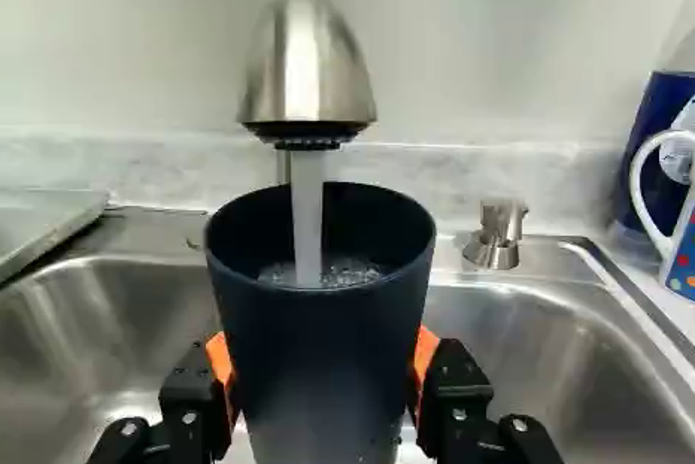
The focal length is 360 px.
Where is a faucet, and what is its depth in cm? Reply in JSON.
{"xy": [491, 246], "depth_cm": 35.0}
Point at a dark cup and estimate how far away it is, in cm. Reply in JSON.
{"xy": [322, 355], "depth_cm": 9.6}
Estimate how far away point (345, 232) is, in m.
0.167
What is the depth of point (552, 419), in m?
0.322
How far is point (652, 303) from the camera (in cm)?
29.9
